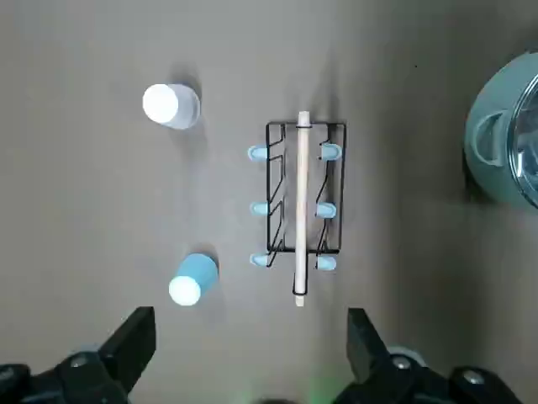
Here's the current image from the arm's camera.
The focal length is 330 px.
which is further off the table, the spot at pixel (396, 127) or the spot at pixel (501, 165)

spot at pixel (501, 165)

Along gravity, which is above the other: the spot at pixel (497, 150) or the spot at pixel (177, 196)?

spot at pixel (497, 150)

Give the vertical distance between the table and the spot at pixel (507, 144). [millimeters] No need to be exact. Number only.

122

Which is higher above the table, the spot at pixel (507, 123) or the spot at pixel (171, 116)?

spot at pixel (507, 123)

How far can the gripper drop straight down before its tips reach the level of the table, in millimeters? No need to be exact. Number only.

432

